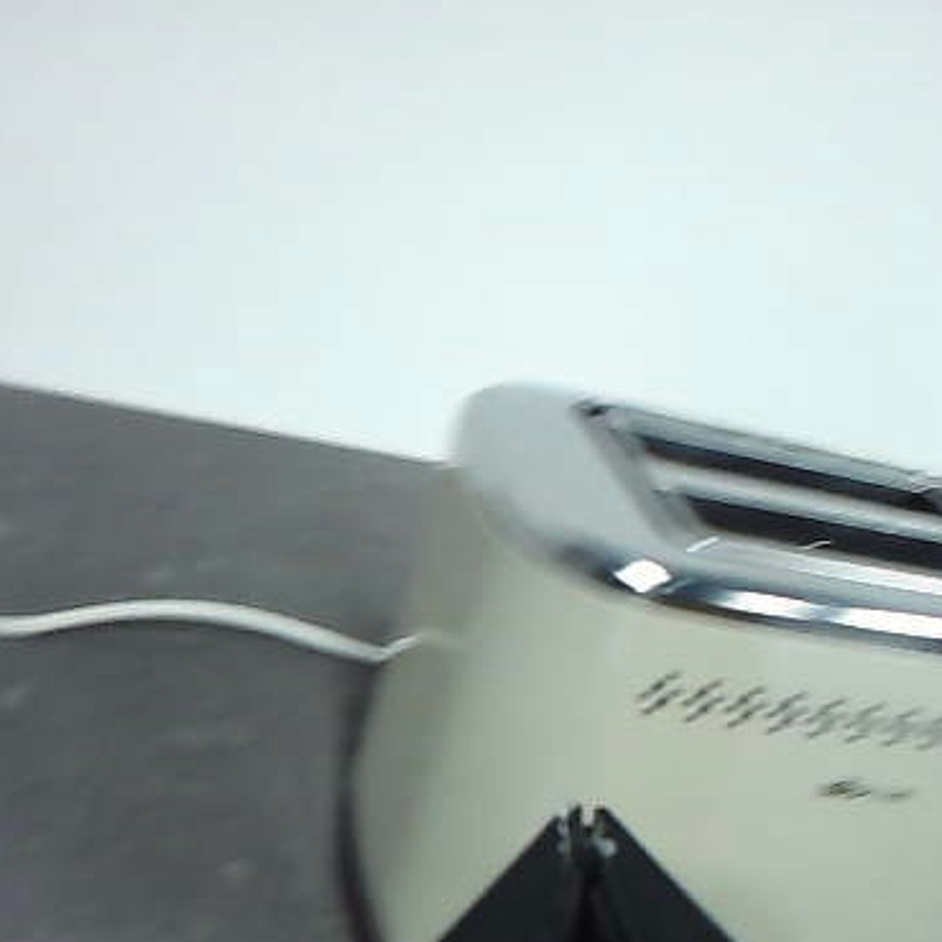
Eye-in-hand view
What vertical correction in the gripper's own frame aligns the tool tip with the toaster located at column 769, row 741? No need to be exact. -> The up/down move of the end effector in its own frame that lines it up with the toaster located at column 769, row 741 is 0.08 metres down.
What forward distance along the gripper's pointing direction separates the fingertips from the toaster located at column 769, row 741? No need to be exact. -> Moving straight along its axis, the tool tip reaches the level of the toaster located at column 769, row 741 after 0.18 metres.
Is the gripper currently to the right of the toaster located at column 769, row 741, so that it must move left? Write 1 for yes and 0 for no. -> 0
